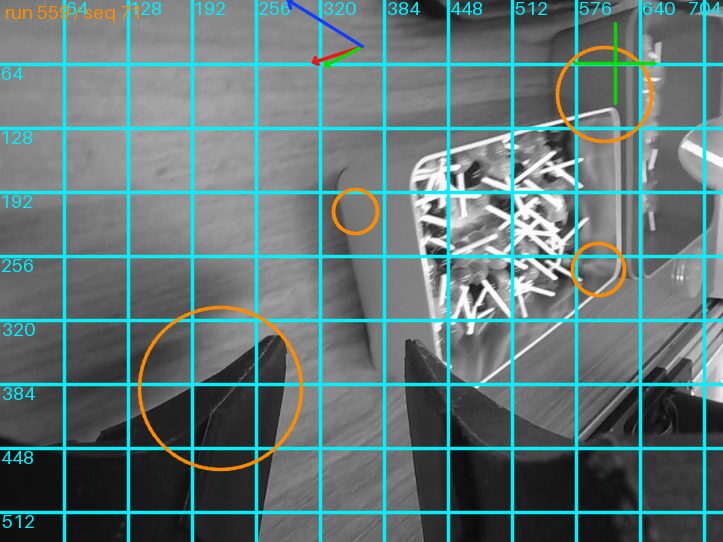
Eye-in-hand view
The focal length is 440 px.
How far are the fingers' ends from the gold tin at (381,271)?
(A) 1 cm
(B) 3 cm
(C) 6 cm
C
